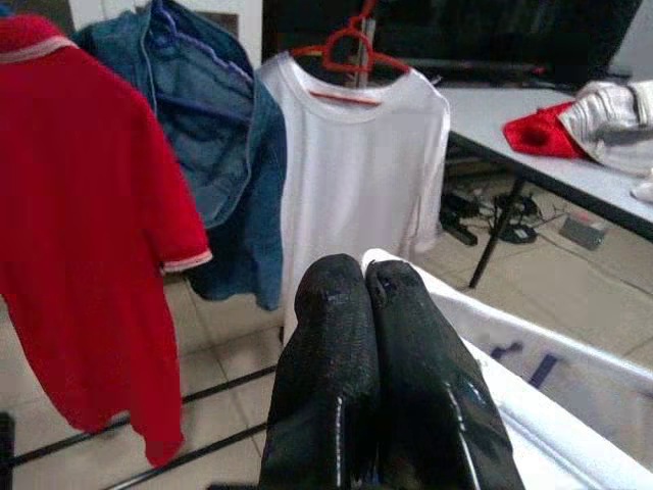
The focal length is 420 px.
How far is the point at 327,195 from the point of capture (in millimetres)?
726

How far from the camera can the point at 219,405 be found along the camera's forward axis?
98.1 centimetres

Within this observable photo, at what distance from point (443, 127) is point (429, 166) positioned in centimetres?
6.9

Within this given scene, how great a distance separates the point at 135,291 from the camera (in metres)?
0.502

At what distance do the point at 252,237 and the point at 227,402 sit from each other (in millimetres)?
575

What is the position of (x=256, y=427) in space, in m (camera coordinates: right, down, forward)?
(-0.157, 0.413, 0.937)

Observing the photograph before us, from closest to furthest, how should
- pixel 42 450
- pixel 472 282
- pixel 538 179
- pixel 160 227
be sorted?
pixel 160 227, pixel 538 179, pixel 42 450, pixel 472 282

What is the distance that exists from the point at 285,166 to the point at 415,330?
492 mm

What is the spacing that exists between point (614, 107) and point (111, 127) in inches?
27.12

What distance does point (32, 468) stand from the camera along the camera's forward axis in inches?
32.84

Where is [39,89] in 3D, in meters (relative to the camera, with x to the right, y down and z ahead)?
(-0.256, -0.142, 0.367)

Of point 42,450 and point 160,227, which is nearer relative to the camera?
point 160,227

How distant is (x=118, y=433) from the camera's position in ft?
2.952

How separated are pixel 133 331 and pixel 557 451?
544 millimetres

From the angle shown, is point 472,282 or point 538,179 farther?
point 472,282

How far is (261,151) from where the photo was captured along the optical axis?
0.521m

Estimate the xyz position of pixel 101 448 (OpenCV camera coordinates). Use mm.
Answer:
(-474, 428, 869)

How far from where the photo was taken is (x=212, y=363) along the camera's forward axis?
107.5cm

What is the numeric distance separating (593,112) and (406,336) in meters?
0.722

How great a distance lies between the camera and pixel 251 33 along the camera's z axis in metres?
0.960

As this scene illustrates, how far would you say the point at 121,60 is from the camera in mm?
423

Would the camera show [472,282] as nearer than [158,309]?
No

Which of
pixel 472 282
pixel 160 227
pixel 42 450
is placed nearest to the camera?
pixel 160 227
